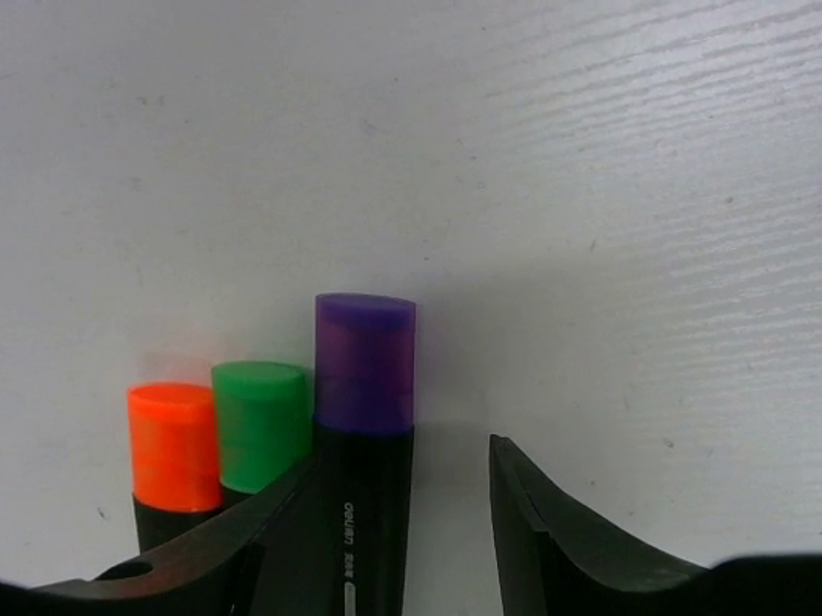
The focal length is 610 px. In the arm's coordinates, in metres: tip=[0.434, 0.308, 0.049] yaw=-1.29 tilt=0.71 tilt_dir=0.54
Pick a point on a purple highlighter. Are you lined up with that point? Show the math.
Purple highlighter: pixel (362, 508)
Spot straight below the gripper: (430, 436)
Gap right in the image ~ -0.015 m
Gap up in the image ~ -0.015 m
Image right, in the arm's axes = (cos(yaw), sin(yaw)) = (cos(-1.29), sin(-1.29)) = (0.277, -0.961)
Image up, in the arm's axes = (-sin(yaw), cos(yaw)) = (0.961, 0.277)
Move = gap right * image right + gap up * image up = -0.015 * (0.277, -0.961) + (-0.015) * (0.961, 0.277) = (-0.019, 0.010) m
Target = tip + move = (0.434, 0.308) + (-0.019, 0.010) = (0.415, 0.318) m
Length of the move = sqrt((-0.019)**2 + 0.010**2) = 0.021 m
Lined up (within 0.02 m)? 0.021 >= 0.02, so no
